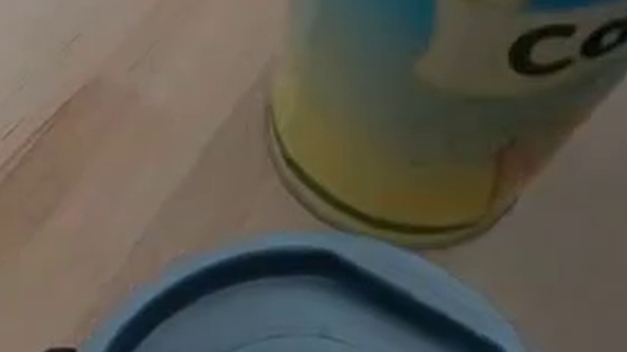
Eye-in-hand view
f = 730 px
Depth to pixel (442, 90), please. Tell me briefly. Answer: 12.7 cm.
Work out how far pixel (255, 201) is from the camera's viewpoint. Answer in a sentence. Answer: The camera is 22.0 cm from pixel (255, 201).
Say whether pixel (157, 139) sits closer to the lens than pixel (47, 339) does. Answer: No
